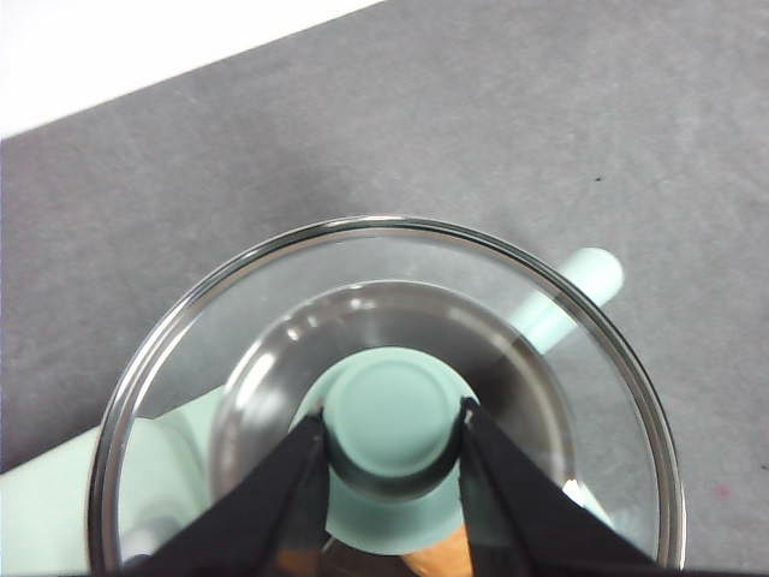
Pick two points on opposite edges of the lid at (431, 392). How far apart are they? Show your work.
True size ≈ 15.4 cm
Opposite edges: (116, 394), (653, 392)
Size in pixels = √((653 − 116)² + (394 − 392)²) = 537 px
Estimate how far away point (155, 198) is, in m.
0.447
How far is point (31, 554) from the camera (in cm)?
25.5
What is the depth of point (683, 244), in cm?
45.3
